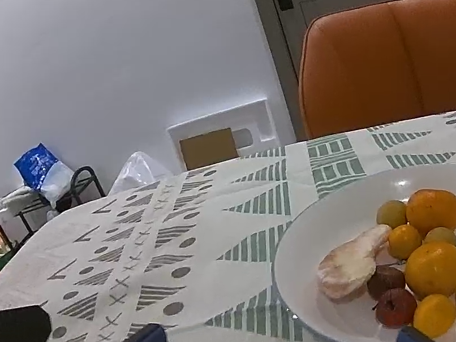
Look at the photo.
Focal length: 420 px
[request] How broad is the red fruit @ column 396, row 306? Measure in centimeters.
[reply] roughly 2.5cm
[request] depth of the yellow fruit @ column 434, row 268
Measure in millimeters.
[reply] roughly 246mm
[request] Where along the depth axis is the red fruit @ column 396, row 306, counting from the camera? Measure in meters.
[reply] roughly 0.242m
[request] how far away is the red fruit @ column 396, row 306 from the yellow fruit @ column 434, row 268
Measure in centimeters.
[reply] roughly 3.4cm
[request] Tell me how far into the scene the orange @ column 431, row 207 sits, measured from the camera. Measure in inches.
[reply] roughly 11.6in
